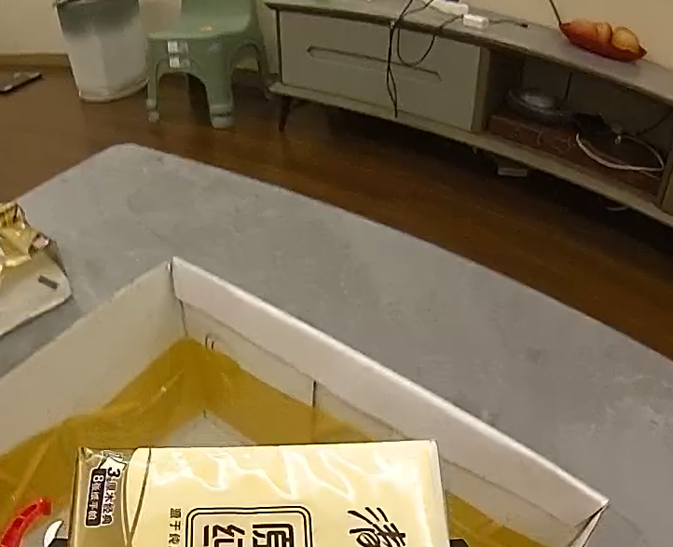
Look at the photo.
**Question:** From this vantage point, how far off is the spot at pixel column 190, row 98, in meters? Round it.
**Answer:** 2.11 m

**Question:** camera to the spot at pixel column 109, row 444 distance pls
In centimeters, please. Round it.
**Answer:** 27 cm

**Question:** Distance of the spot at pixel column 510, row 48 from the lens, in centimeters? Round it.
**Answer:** 125 cm

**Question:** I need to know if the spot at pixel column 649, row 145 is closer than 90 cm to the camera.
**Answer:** no

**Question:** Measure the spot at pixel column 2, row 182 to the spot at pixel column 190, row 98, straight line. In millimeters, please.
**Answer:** 782 mm

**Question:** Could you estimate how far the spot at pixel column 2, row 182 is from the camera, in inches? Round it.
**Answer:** 65 in

